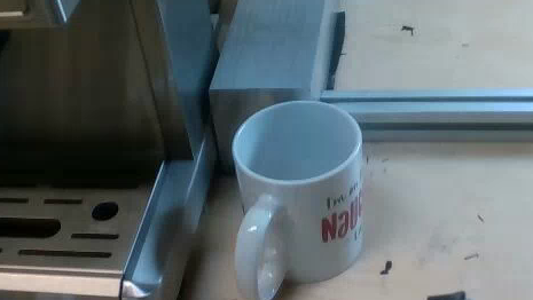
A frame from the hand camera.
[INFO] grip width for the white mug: 0.077 meters
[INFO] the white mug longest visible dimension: 0.122 meters
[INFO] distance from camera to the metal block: 0.570 meters
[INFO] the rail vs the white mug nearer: the white mug
